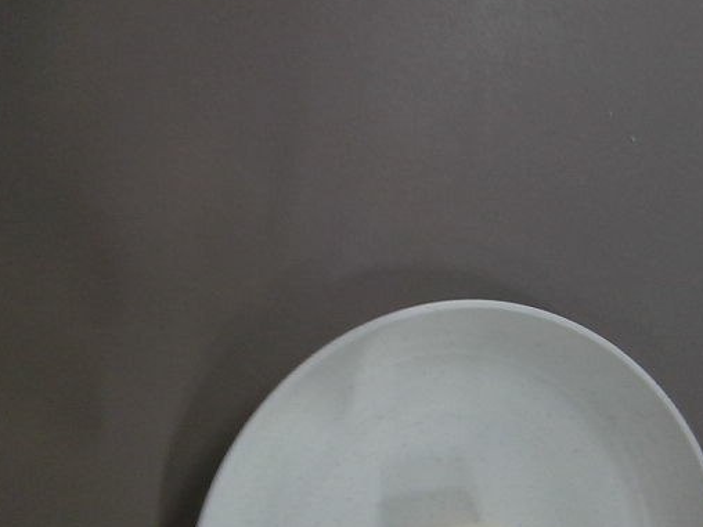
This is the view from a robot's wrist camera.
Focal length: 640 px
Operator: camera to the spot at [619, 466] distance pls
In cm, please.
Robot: The estimated depth of the spot at [619, 466] from the camera is 24.8 centimeters.
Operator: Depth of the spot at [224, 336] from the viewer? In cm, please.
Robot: Along the camera's viewing axis, the spot at [224, 336] is 23.1 centimeters out.
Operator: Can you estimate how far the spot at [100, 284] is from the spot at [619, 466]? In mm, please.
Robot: Straight-line distance, the spot at [619, 466] to the spot at [100, 284]: 206 millimeters.
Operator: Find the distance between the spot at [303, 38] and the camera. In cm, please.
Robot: From where the picture was taken, the spot at [303, 38] is about 24.9 centimeters away.
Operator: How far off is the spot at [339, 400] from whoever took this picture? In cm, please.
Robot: Measured from the camera, the spot at [339, 400] is 22.6 centimeters away.
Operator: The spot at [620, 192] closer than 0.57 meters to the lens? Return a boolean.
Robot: true
